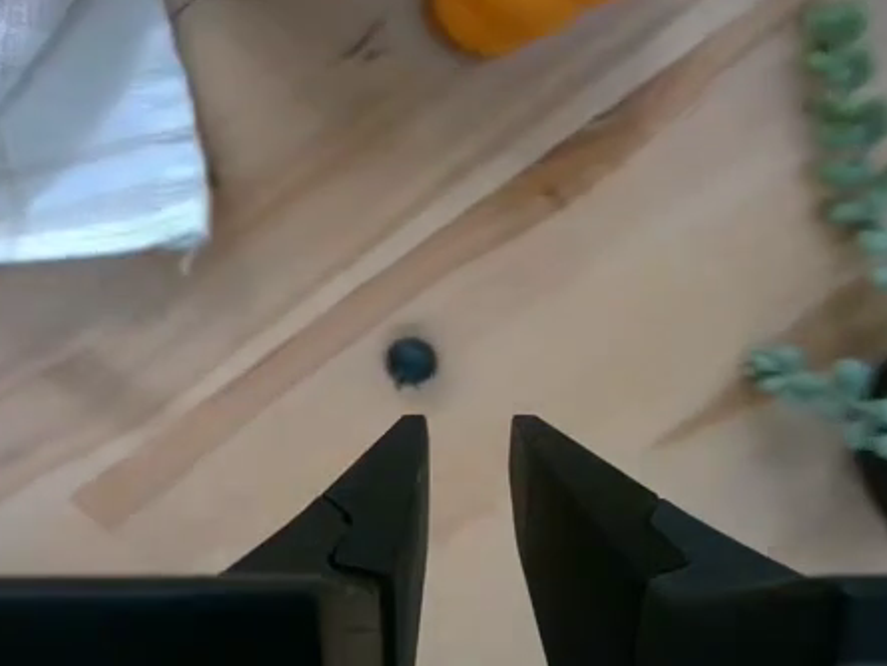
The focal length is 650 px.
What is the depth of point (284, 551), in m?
0.062
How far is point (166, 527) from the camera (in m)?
0.202
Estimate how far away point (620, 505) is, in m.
0.073
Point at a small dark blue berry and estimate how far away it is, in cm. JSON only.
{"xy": [409, 353], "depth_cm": 18.4}
